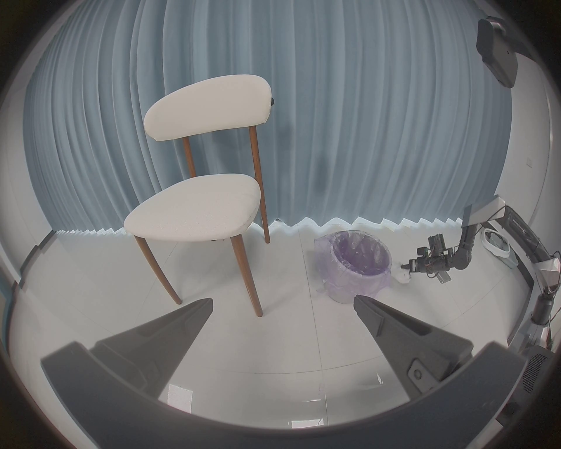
**I need to know which is nearer the camera, point [203, 162] or point [374, 292].**
point [374, 292]

**Which has more distance from the camera: point [317, 110] or point [230, 180]?**
point [317, 110]

**Point [384, 214] is how far from the camera?**
933 millimetres

**How far apart, point to point, are point [308, 274] and point [384, 214]?**
712 millimetres

**At what distance from the camera does point [398, 287] appear?**
599 millimetres

**Find the depth of point [308, 274].**
712 millimetres

